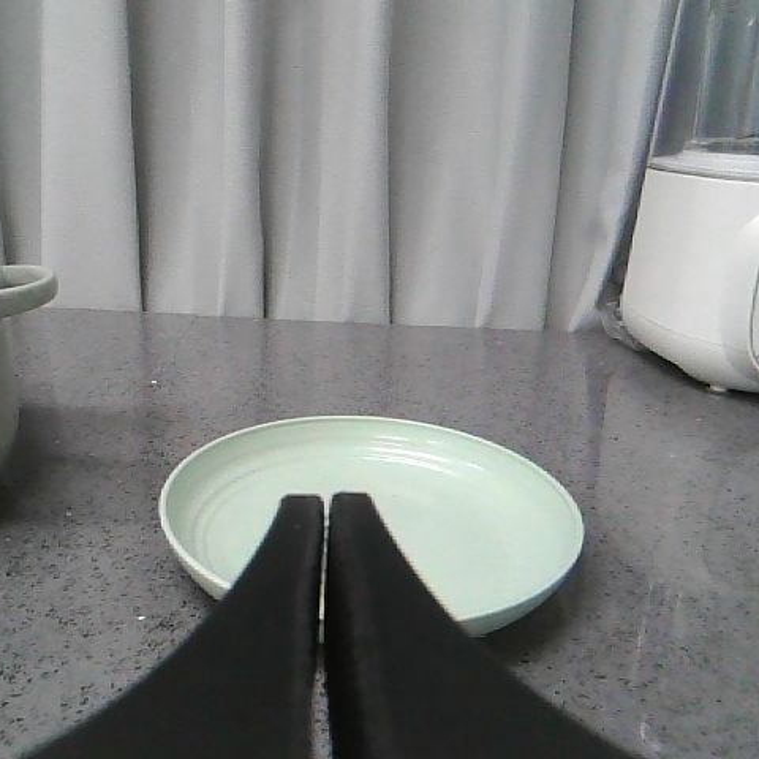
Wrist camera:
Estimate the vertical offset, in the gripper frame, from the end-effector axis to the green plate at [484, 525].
Down by 0.146m.

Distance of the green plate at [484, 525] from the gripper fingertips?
0.282m.

